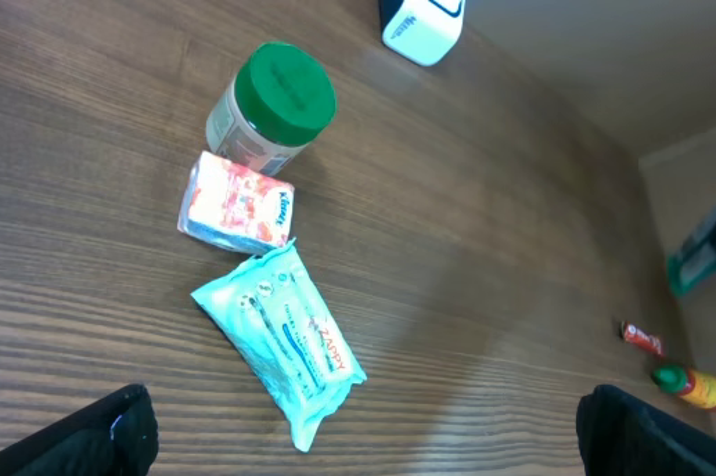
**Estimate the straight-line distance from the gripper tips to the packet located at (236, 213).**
23.4 cm

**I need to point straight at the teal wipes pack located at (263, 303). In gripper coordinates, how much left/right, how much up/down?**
7.1 cm to the left / 8.8 cm down

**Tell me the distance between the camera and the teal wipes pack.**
29.2 cm

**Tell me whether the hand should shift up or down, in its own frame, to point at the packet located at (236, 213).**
down

